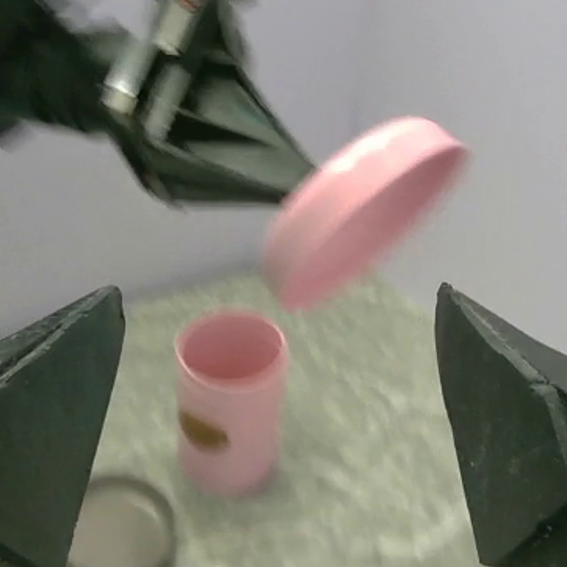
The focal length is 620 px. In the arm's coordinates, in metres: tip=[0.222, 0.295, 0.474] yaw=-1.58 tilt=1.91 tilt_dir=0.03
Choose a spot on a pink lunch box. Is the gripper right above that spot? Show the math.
Pink lunch box: at (232, 393)
Where the gripper would land: below the picture
Gap right in the picture ≈ -0.029 m
Gap up in the picture ≈ 0.273 m
Picture right, in the arm's axes = (cos(yaw), sin(yaw)) = (cos(-1.58), sin(-1.58)) = (-0.009, -1.000)
Picture up, in the arm's axes = (-sin(yaw), cos(yaw)) = (1.000, -0.009)
Move = gap right * picture right + gap up * picture up = -0.029 * (-0.009, -1.000) + 0.273 * (1.000, -0.009) = (0.273, 0.027) m
Target = tip + move = (0.222, 0.295) + (0.273, 0.027) = (0.495, 0.322) m
Length of the move = sqrt(0.273^2 + 0.027^2) = 0.274 m
Lined up (within 0.02 m)? 0.274 >= 0.02, so no
